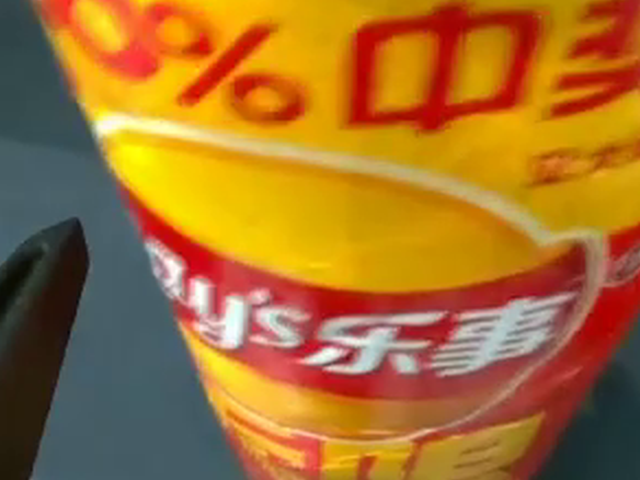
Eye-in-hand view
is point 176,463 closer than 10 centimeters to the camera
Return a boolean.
false
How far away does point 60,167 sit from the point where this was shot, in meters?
0.315 meters
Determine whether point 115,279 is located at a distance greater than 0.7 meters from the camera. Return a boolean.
false
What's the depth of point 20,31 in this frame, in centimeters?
37.9 centimeters
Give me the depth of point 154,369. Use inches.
9.8 inches
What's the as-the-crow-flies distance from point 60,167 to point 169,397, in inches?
5.1 inches
